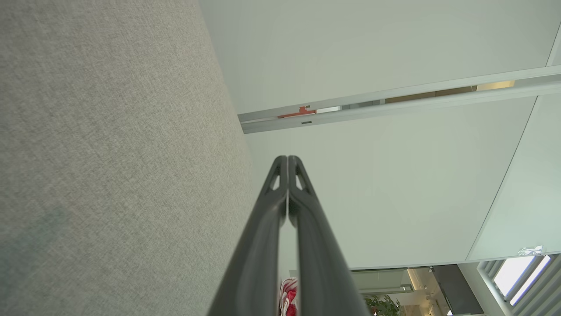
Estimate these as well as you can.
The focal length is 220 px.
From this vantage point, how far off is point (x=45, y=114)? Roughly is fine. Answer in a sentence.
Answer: I'd estimate 0.12 m.
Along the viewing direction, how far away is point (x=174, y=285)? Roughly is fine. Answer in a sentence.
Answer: It's about 0.20 m away.
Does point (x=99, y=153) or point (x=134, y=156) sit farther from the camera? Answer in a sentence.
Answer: The more distant is point (x=134, y=156).
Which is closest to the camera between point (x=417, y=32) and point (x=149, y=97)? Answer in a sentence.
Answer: Point (x=149, y=97) is the nearer one.
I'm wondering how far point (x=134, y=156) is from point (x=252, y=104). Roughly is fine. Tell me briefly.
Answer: Roughly 0.58 m in a straight line.
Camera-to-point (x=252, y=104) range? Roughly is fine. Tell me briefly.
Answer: 0.73 m, roughly.
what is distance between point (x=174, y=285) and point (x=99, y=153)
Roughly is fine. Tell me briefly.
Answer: roughly 0.14 m
